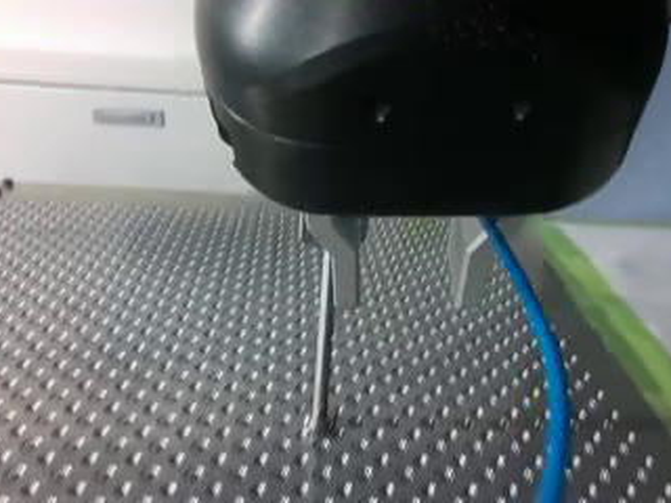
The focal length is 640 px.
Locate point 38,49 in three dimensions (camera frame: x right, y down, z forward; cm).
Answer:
(-56.0, -38.2, 124.3)

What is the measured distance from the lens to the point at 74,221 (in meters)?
0.596

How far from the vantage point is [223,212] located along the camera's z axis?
2.116ft

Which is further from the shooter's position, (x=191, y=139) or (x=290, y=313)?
(x=191, y=139)

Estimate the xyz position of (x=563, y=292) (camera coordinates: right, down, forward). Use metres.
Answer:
(0.190, 0.034, 0.525)

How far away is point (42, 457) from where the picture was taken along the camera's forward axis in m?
0.307

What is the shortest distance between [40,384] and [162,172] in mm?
837

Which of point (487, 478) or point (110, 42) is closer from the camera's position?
point (487, 478)

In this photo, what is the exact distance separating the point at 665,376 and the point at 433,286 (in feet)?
0.595

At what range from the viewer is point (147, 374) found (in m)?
0.379

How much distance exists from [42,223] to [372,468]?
1.350 ft

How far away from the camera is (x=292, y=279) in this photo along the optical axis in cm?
50.9

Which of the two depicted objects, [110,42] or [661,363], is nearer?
[661,363]

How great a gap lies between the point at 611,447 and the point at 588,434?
0.014 m

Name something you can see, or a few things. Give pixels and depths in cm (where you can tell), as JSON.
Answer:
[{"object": "thin post", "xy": [323, 355], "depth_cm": 32.6}, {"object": "cable", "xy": [554, 378]}]

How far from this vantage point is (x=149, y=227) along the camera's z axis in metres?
0.594

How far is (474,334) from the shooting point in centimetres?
44.6

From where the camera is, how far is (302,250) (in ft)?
1.873
